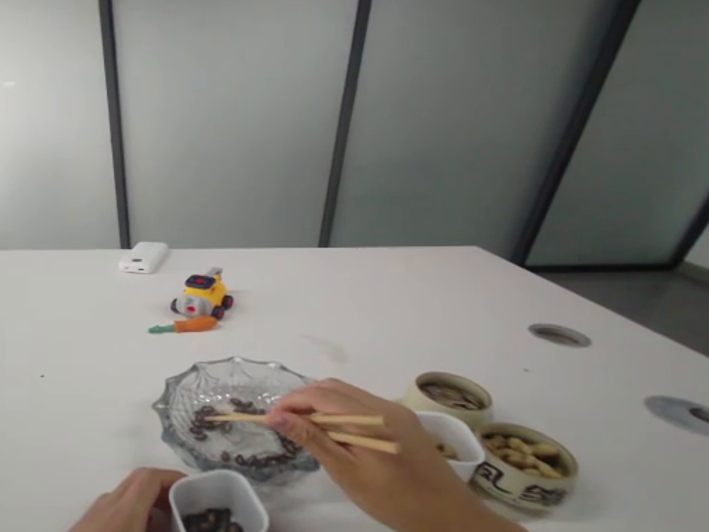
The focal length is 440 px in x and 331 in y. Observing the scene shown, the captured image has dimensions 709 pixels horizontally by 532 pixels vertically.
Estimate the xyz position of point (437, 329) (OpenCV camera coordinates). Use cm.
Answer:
(11.0, 12.3, 77.4)

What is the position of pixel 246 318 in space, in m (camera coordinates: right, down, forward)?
(-0.160, 0.108, 0.682)

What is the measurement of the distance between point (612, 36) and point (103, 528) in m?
2.682

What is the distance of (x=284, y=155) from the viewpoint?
1675 mm

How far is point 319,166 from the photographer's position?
1.979m

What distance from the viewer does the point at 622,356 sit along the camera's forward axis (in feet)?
2.618

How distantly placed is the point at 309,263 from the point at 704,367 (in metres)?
0.543

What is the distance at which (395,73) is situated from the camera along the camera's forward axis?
198.3 cm

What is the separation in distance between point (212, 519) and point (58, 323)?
41.9 centimetres

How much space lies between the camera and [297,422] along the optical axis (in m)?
0.315

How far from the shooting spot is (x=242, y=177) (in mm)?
1529

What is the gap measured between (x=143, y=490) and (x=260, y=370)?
0.230m

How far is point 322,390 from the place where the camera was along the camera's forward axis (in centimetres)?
33.4

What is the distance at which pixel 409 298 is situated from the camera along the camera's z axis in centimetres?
84.9

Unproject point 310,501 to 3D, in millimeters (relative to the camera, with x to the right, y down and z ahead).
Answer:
(-41, 268, 411)

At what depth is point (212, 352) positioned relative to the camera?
1.942 ft

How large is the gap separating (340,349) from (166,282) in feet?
1.104
